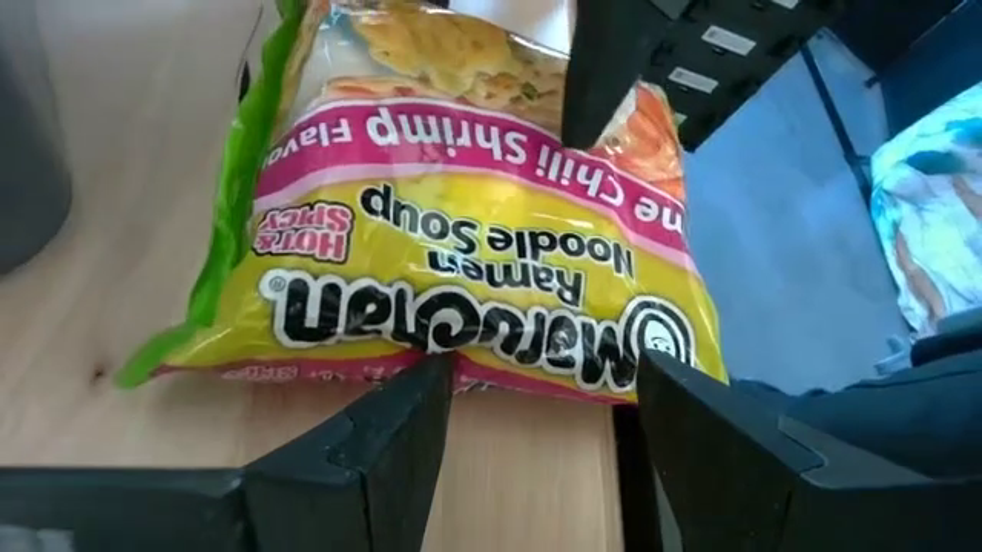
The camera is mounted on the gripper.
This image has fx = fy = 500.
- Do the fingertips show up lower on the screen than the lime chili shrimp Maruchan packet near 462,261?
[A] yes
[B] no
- [A]
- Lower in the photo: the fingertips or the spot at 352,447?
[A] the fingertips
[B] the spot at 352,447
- [B]
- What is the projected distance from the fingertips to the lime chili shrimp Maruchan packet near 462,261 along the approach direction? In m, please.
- 0.008 m
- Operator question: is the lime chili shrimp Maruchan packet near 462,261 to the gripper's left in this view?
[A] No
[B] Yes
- [B]
